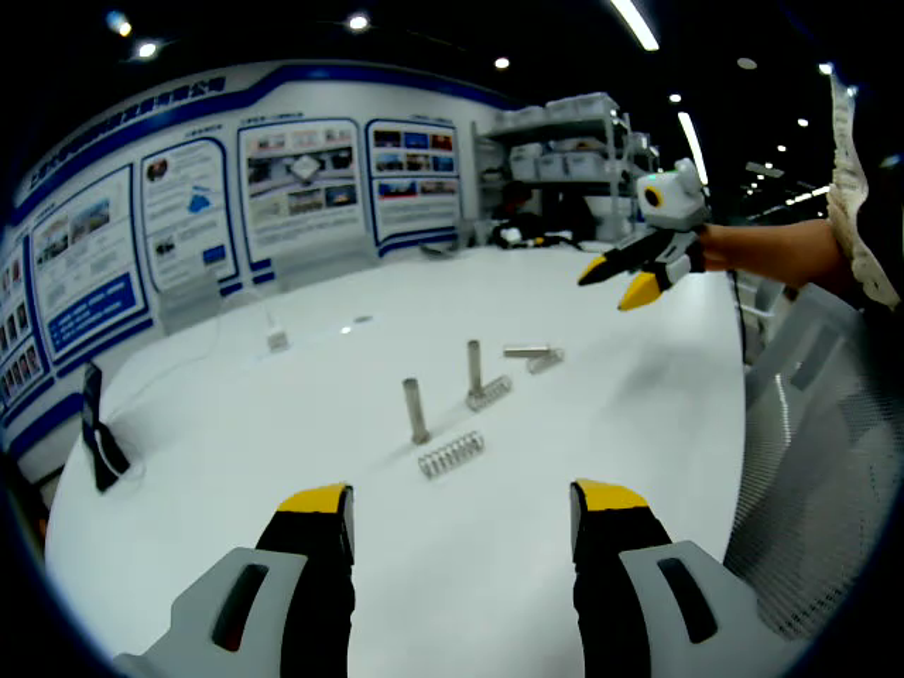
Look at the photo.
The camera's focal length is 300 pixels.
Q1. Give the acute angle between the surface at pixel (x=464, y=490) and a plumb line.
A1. Approx. 90°.

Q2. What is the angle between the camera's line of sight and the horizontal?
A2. Approx. 23°.

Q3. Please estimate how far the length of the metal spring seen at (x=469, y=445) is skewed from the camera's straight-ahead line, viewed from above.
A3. Approx. 56°.

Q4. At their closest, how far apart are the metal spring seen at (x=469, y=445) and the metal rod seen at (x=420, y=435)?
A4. Approx. 15 millimetres.

